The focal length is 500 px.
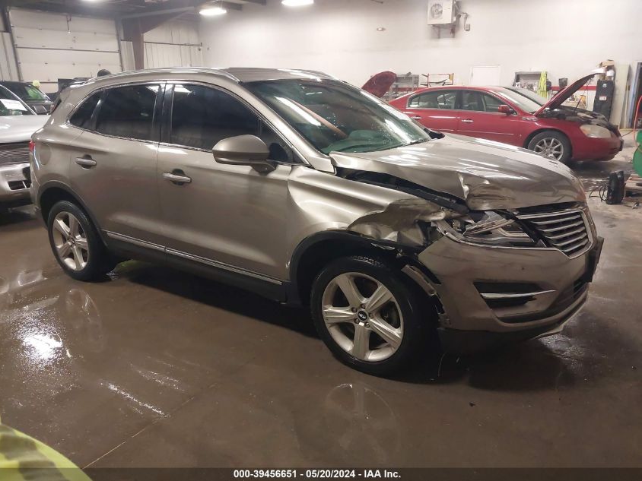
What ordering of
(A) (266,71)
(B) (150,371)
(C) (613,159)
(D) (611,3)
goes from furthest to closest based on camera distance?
(D) (611,3) → (C) (613,159) → (A) (266,71) → (B) (150,371)

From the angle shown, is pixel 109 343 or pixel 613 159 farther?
pixel 613 159

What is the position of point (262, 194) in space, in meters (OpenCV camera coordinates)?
(-0.33, -0.27, 2.84)

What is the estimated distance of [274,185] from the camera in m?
2.79

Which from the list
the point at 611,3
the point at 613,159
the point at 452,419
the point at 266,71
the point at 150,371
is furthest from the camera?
the point at 611,3

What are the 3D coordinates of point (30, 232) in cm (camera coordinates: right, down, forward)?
(-335, -10, 572)

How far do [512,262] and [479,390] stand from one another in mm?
747

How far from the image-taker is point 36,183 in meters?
4.14

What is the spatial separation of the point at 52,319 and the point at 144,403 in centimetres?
143

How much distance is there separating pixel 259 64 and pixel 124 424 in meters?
20.9

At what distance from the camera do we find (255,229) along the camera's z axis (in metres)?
2.92

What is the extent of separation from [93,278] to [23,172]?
8.60 ft

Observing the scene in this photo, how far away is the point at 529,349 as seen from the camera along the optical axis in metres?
3.03

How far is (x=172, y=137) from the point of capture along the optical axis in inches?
129

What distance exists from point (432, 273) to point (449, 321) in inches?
10.7

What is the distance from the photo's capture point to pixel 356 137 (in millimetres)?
3065

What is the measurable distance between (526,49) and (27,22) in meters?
16.4

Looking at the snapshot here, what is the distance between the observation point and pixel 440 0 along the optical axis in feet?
52.7

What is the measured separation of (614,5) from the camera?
13631 mm

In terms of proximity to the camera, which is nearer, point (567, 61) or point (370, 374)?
point (370, 374)

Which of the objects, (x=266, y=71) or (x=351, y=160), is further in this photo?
(x=266, y=71)

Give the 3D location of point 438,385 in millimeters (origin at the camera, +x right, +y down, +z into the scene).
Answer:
(628, 777, 2655)

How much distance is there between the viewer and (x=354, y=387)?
2.65 m
